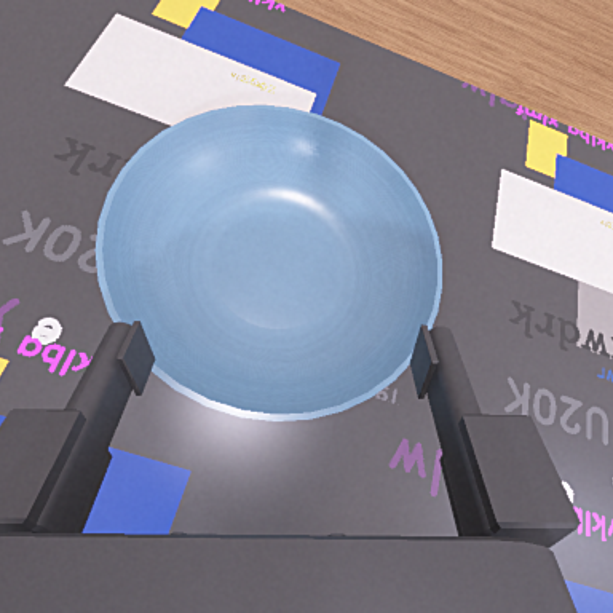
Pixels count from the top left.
[request] Tell me the along-axis distance from the gripper's tips to the bowl at pixel (270, 262). Report lengths in cm.
[reply] 8.8
[request] how far forward must the claw go to be level with the spot at (339, 351)
Report lengths in cm.
[reply] 4.0
[request] Question for the scene: gripper goes 30 cm ahead in its facing direction — is the spot at (347, 235) still beyond it? (yes/no)
[reply] no
[request] Is the bowl at pixel (270, 262) left or right of the robot hand?
[reply] left
